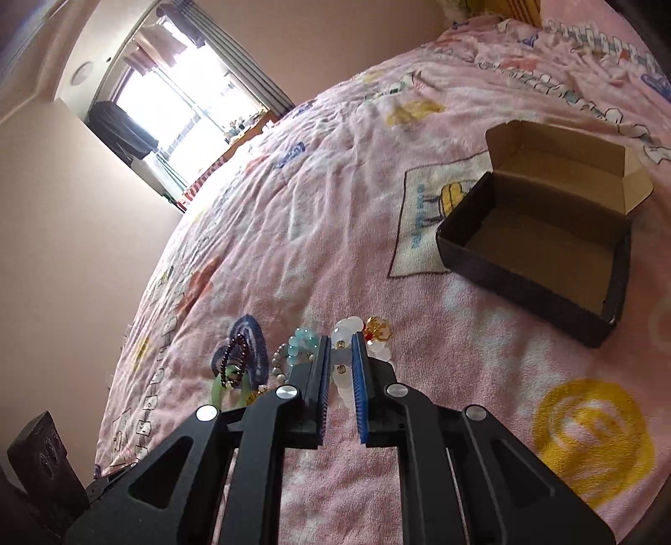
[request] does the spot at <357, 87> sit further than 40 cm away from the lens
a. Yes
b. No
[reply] a
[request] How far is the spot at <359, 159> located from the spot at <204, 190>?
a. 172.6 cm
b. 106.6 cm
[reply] b
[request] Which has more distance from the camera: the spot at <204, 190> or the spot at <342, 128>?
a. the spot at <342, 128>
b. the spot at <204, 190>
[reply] b
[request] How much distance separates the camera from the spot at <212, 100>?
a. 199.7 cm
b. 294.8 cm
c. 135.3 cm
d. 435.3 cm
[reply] a
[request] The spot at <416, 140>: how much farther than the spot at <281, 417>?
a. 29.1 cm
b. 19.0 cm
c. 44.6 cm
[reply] a
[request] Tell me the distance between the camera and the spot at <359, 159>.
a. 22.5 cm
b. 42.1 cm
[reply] b
